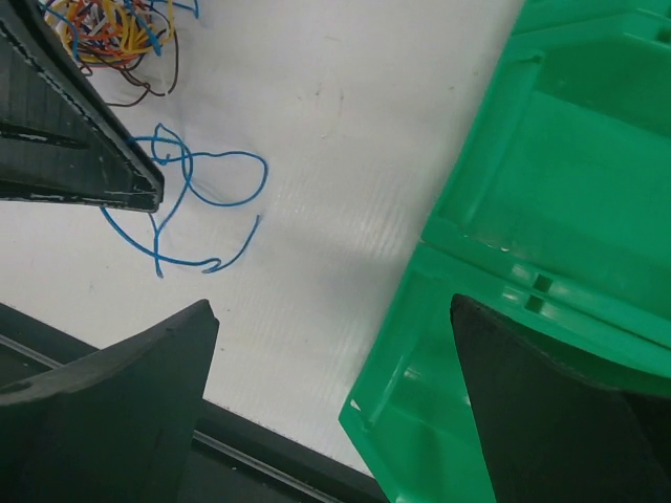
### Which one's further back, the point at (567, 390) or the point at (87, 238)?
The point at (87, 238).

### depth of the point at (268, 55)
Approximately 27.6cm.

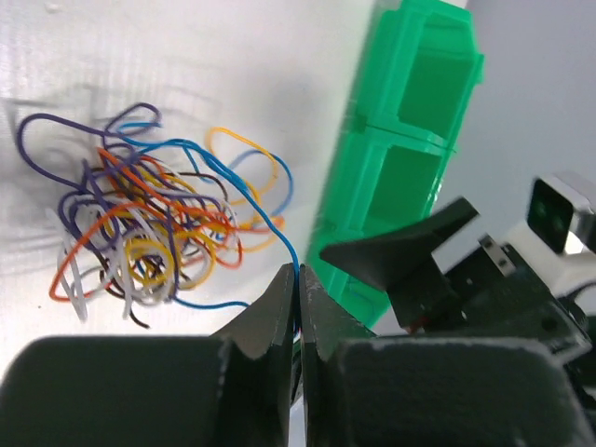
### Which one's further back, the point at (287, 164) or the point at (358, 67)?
The point at (358, 67).

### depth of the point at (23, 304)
Approximately 15.3cm.

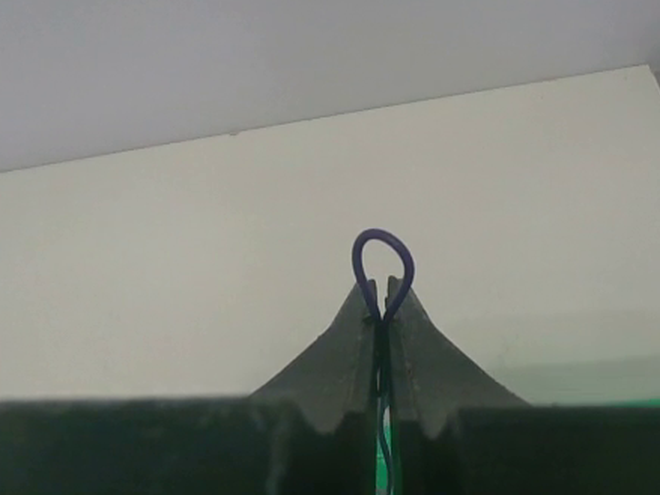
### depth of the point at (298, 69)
Approximately 50.9cm.

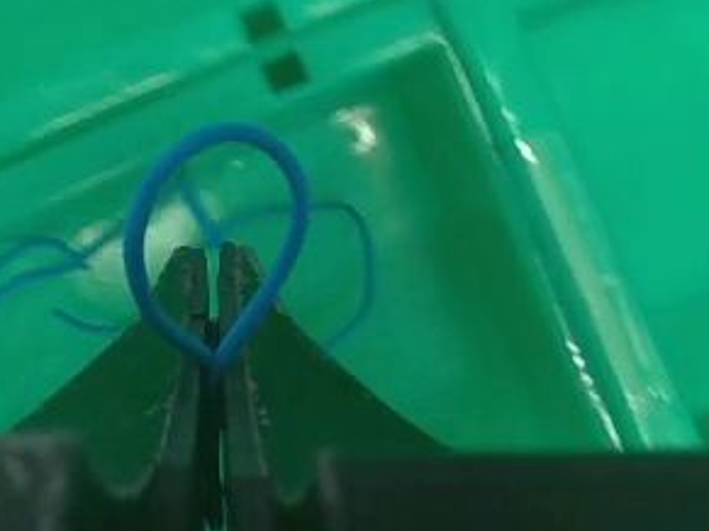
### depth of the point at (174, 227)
Approximately 23.4cm.

